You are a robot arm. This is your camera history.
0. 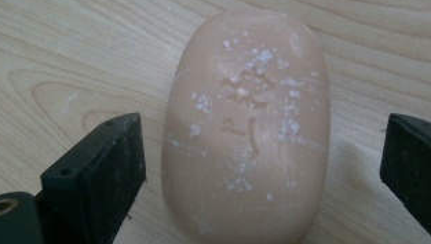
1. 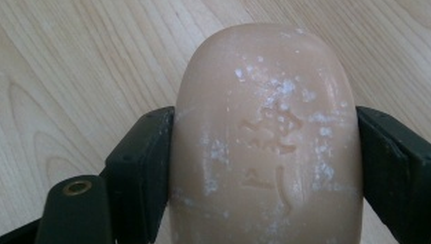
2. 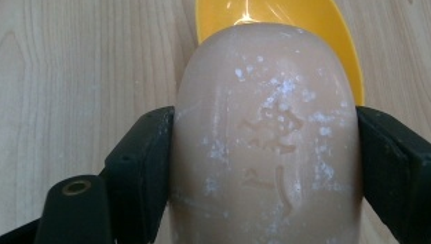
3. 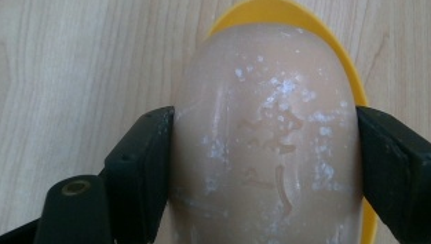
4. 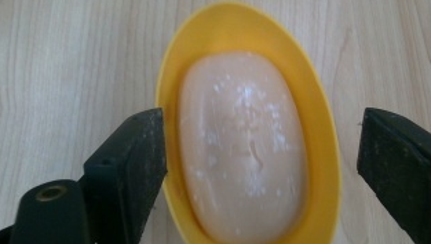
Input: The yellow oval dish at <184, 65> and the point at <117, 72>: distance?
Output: Around 2.7 in.
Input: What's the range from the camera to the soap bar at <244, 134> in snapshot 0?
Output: It's 3.7 in away.
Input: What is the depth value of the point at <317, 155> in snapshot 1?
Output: 2.7 in.
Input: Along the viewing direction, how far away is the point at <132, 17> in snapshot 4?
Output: The point at <132, 17> in snapshot 4 sits about 7.8 in away.
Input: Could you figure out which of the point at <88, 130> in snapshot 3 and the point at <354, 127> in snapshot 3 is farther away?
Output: Farther: the point at <88, 130> in snapshot 3
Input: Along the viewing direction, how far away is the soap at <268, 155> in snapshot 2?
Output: I'd estimate 2.7 in.
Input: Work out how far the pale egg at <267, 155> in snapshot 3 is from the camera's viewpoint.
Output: The camera is 2.7 in from the pale egg at <267, 155> in snapshot 3.
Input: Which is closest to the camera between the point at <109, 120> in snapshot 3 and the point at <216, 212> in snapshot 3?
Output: The point at <216, 212> in snapshot 3.
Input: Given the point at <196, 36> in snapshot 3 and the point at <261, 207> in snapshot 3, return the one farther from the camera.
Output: The point at <196, 36> in snapshot 3, I'd say.
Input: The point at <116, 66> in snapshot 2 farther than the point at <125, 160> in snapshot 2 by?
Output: 5.0 in more distance.
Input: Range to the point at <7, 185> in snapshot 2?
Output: Depth: 6.9 in.
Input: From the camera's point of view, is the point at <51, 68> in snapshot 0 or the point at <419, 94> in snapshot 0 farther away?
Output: The point at <51, 68> in snapshot 0 is farther.
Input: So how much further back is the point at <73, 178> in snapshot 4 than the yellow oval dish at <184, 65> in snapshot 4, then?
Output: Approximately 1.4 in.
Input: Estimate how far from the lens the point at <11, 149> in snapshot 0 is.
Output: Roughly 5.4 in from the viewpoint.
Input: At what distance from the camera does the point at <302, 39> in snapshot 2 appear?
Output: Somewhere near 3.1 in.
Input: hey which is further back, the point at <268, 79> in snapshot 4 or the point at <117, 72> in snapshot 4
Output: The point at <117, 72> in snapshot 4 is the farther one.
